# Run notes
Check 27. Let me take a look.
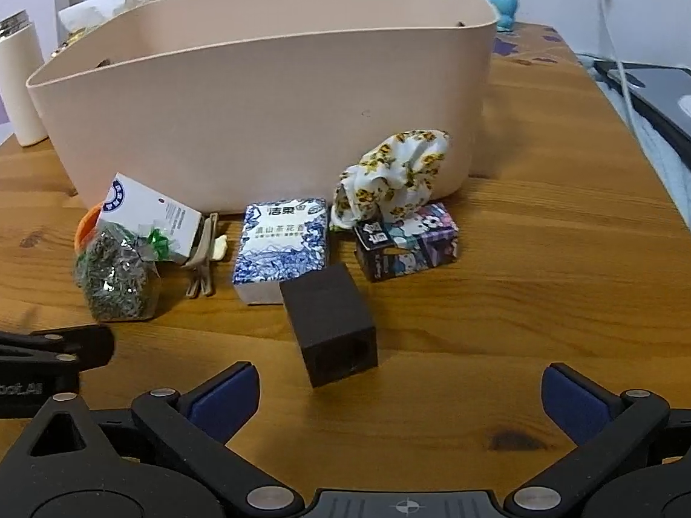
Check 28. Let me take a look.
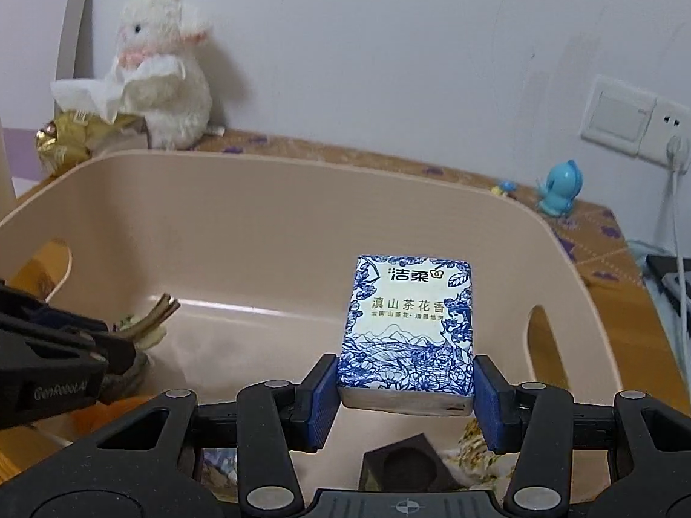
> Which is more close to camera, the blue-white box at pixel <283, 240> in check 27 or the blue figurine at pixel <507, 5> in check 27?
The blue-white box
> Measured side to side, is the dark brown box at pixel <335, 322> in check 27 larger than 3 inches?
No
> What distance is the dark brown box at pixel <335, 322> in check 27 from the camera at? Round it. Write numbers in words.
Seven inches
